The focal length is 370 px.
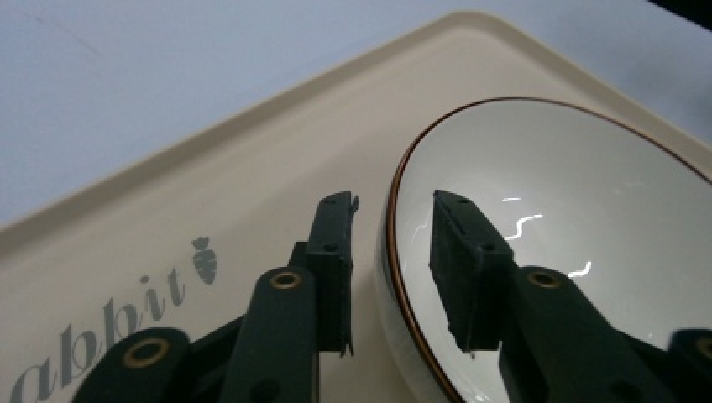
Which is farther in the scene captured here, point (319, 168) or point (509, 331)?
point (319, 168)

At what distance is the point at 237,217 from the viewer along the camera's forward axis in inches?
6.05

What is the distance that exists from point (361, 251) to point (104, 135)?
13.0 centimetres

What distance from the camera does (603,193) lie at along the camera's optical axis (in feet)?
0.456

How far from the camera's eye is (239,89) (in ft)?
0.647

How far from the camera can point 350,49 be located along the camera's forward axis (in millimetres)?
233

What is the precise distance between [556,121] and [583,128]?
0.033 feet

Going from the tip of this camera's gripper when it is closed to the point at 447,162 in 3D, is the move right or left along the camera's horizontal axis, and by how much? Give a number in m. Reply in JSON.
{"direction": "right", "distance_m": 0.023}

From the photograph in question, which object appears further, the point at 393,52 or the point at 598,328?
the point at 393,52

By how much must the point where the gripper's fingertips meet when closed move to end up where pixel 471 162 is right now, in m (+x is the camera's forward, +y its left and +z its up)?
(0.021, -0.033, 0.022)

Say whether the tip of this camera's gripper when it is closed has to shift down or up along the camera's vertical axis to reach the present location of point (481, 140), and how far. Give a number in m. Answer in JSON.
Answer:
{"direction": "up", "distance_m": 0.029}

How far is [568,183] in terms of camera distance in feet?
0.469

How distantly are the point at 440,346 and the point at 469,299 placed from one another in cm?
5.4

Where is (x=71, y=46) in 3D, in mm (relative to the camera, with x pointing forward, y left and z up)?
(194, 153, 83)

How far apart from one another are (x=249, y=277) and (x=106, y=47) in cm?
15.8

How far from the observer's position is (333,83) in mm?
202

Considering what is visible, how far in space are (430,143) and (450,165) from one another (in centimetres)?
2.0

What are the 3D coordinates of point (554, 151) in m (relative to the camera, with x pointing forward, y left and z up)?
(0.136, -0.075, 0.019)

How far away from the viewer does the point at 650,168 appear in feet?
0.418

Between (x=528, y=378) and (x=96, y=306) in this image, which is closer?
(x=528, y=378)

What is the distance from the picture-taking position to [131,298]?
0.426ft

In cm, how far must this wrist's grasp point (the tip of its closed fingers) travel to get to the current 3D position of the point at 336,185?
6.3

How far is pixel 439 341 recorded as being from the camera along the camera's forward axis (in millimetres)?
123

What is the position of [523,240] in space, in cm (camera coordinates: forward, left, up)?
(15.4, -7.0, -1.7)

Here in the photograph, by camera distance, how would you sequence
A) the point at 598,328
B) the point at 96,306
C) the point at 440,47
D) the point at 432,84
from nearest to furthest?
the point at 598,328 → the point at 96,306 → the point at 432,84 → the point at 440,47

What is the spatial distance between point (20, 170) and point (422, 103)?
0.639ft

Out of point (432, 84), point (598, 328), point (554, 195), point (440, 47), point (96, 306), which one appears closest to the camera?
point (598, 328)
